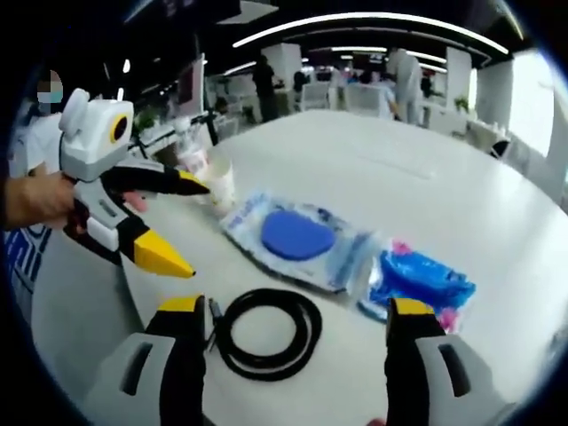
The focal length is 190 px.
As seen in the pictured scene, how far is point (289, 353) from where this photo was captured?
0.14 metres

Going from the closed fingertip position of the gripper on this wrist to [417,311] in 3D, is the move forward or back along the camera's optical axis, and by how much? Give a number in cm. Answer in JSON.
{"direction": "back", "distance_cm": 5.8}

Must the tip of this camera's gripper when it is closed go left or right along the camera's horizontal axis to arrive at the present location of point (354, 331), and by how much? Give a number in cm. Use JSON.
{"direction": "right", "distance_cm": 5.2}

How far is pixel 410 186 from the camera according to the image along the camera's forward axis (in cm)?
33.9

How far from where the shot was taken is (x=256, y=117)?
12.172 feet

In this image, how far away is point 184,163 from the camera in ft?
0.97

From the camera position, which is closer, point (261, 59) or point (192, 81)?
point (192, 81)

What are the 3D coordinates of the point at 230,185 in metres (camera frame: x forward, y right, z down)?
(0.295, -0.104, -0.051)

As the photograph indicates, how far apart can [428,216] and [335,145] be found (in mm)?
350

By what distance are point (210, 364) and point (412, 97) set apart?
110.93 inches

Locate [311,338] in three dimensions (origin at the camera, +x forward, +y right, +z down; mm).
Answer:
(155, 18, 119)

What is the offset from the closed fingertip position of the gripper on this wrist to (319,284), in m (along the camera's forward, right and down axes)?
(0.066, 0.018, 0.019)

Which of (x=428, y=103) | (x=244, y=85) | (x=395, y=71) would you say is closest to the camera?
(x=395, y=71)

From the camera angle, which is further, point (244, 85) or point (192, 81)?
point (244, 85)

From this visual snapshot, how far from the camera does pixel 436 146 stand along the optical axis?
1.713ft

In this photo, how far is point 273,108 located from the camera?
3.06m

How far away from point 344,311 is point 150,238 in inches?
7.71

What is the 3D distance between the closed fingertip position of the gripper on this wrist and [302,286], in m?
0.09

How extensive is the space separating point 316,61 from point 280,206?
3940mm

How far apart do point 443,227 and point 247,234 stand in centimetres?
32.5

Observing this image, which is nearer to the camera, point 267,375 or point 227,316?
point 267,375

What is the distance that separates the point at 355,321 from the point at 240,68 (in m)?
5.24

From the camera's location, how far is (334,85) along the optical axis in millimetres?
2820

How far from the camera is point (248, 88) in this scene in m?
3.65

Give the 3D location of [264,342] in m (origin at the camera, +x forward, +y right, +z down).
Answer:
(0.161, -0.030, 0.130)

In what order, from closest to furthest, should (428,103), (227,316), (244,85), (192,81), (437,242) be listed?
(227,316) → (437,242) → (192,81) → (428,103) → (244,85)

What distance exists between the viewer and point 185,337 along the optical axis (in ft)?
0.20
